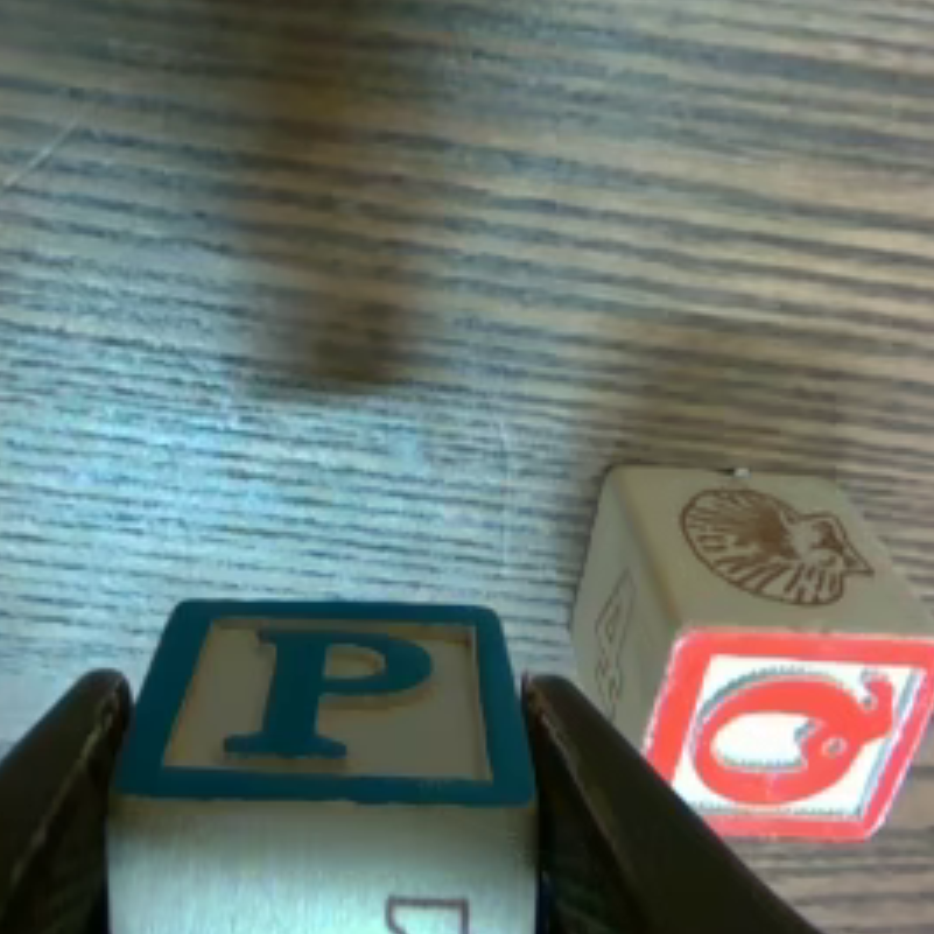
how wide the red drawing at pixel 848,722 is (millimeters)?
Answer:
20 millimeters
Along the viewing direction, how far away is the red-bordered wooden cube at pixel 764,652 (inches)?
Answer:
4.5 inches
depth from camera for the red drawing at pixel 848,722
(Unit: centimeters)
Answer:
11.9 centimeters
